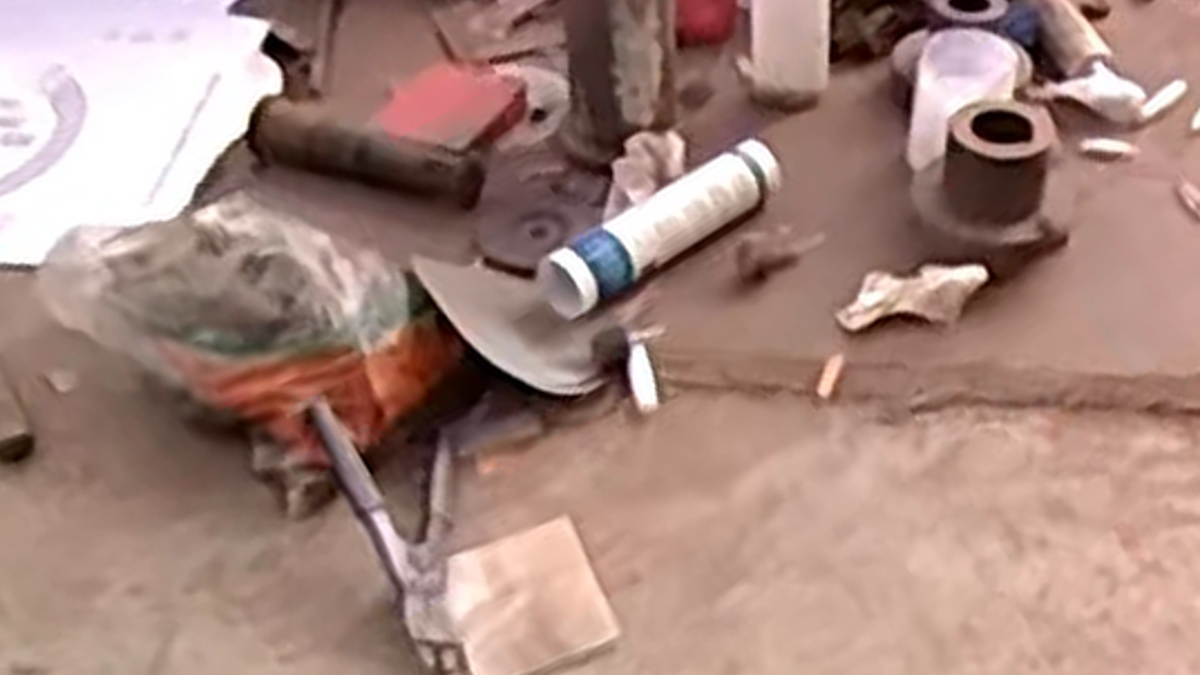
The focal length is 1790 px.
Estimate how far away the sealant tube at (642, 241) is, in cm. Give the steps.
Endpoints: (543, 298), (779, 163)
True span ≈ 21.9 cm
Apparent span = √((779 - 543)² + (298 - 163)²) = 272 px
Distance = focal length · true span / apparent span = 1790 · 21.9 / 272 = 144.1 cm
